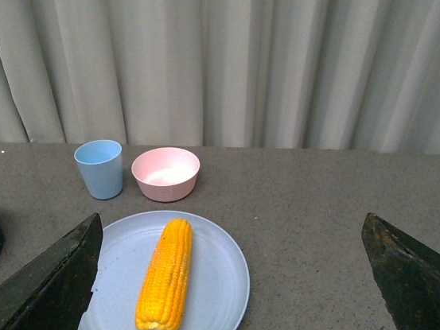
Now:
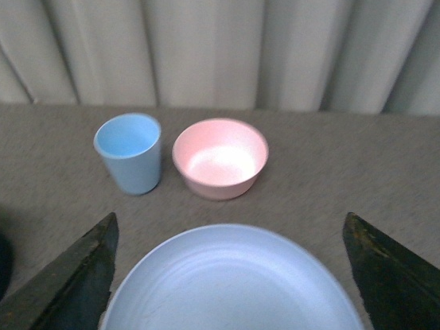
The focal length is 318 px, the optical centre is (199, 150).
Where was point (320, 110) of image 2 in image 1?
[252, 147]
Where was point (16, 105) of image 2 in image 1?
[15, 143]
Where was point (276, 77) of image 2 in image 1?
[216, 121]
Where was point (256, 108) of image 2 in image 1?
[203, 146]
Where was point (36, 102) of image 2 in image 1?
[32, 141]
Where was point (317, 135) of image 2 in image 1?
[245, 162]
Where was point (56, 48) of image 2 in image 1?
[52, 99]
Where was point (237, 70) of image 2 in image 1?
[185, 115]
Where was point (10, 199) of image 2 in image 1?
[5, 204]
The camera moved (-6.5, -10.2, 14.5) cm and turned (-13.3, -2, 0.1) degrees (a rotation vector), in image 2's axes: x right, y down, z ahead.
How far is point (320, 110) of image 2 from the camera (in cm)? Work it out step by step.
In image 1: (252, 147)
Lens distortion: small
Without the rotation = (252, 147) rotated by (13.3, 2, -0.1) degrees = (265, 71)
Disparity in x = 265 - 320 = -55 px
Pixels from centre = 265 - 199 = 66 px
Depth = (focal length * move right - pixels from centre * move ahead) / disparity = (318 * (-6.5) - 66 * 14.5) / (-55) = (-2067 - 957) / (-55) = -3024 / (-55) = 55.0 cm
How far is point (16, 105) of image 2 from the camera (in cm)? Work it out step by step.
In image 1: (15, 143)
Lens distortion: small
Without the rotation = (15, 143) rotated by (13.3, 2, -0.1) degrees = (24, 69)
Disparity in y = 69 - 105 = -36 px
Pixels from centre = 69 - 150 = -81 px
Depth = (focal length * move down - pixels from centre * move ahead) / disparity = (318 * (-10.2) - (-81) * 14.5) / (-36) = (-3243.6 - (-1174.5)) / (-36) = -2069.1 / (-36) = 57.5 cm
